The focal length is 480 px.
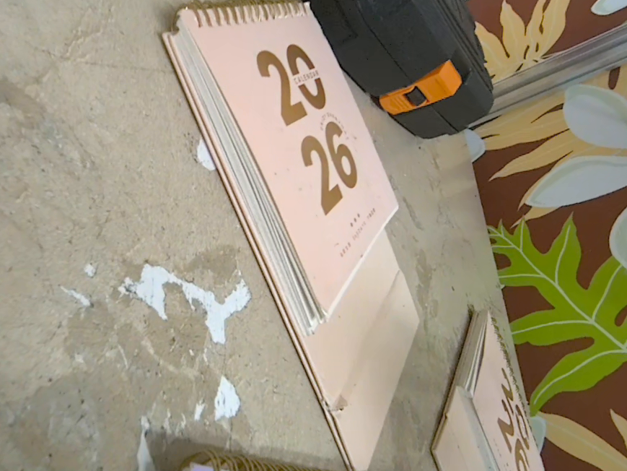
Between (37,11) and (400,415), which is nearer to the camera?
(37,11)

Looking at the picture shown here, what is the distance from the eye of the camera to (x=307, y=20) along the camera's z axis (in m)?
0.312

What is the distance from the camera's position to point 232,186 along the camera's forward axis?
0.209 m

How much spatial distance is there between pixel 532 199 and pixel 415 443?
0.526 metres

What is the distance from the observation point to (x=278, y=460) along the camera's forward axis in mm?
190

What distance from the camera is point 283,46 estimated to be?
0.894 feet

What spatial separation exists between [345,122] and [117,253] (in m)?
0.193

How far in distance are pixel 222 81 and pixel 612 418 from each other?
2.014 feet

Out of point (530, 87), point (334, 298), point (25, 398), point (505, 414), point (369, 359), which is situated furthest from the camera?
point (530, 87)

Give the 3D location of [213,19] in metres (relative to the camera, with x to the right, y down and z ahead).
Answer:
(-0.047, -0.092, 0.221)

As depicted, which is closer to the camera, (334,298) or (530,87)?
(334,298)

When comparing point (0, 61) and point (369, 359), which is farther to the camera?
point (369, 359)

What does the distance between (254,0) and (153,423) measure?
231 mm

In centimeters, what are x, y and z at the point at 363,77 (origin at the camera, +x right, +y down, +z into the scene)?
(3.2, -11.0, 39.2)

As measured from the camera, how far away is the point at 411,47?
1.207 ft

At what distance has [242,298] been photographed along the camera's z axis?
0.650 feet

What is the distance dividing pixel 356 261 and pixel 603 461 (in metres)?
0.499

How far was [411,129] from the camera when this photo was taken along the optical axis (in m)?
0.484

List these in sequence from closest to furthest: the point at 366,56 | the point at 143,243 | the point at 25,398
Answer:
the point at 25,398 → the point at 143,243 → the point at 366,56

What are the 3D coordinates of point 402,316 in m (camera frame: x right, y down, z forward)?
(0.056, 0.052, 0.354)

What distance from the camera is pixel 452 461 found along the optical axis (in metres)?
0.352

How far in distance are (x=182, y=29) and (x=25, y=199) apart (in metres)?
0.114

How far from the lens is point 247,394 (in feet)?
0.604
